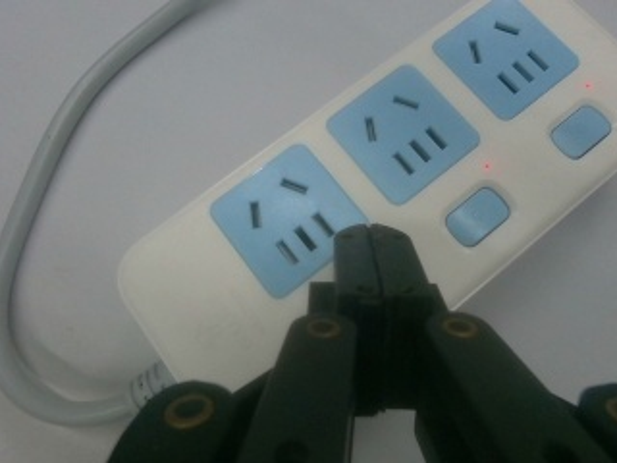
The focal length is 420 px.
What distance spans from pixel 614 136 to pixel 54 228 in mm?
186

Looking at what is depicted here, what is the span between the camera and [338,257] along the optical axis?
0.285ft

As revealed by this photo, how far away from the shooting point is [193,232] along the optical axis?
0.12 metres

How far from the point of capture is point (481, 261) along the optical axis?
0.367 feet

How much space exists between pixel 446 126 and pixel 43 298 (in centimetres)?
14.5

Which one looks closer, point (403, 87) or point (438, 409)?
point (438, 409)

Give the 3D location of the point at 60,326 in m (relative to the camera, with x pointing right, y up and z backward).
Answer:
(-0.084, -0.032, -0.145)

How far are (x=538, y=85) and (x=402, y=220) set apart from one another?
60mm

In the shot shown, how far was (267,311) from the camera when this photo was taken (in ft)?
0.37

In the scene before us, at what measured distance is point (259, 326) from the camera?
4.39 inches

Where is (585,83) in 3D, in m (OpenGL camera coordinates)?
(0.084, 0.045, -0.122)

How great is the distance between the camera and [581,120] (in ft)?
0.39

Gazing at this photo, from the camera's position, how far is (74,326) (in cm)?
14.5

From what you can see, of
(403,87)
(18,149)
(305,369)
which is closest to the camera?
(305,369)

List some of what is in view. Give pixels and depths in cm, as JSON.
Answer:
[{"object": "power strip", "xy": [213, 298], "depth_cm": 11.4}]

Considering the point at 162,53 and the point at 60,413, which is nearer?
the point at 60,413

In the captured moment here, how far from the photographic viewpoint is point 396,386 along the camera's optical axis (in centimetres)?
7.9

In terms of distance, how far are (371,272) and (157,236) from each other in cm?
6.7
